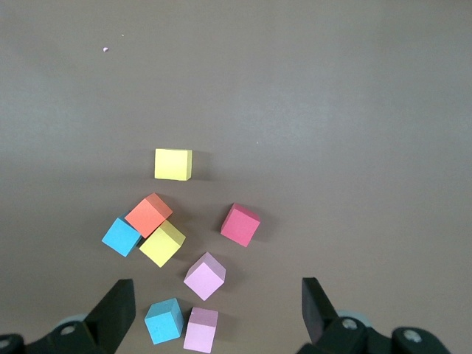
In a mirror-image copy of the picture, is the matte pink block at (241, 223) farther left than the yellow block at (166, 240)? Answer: Yes.
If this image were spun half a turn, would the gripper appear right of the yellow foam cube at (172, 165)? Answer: No.
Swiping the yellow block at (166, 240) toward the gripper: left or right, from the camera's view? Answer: Right.
